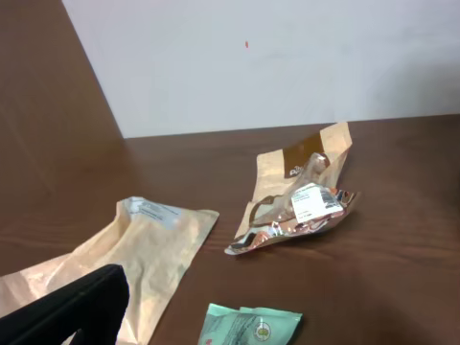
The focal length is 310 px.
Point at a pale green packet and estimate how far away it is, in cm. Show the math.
Position in the image: (248, 326)
Opposite edges: (204, 324), (297, 324)
Apparent size = 297 - 204 = 93 px
Real size ≈ 7.5 cm
Depth = focal length * real size / apparent size = 310 * 7.5 / 93 = 25.0 cm
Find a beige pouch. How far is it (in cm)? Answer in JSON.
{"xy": [150, 241], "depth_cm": 34.8}
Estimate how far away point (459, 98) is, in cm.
55.1
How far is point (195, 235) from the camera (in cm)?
38.0
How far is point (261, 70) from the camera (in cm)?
59.6
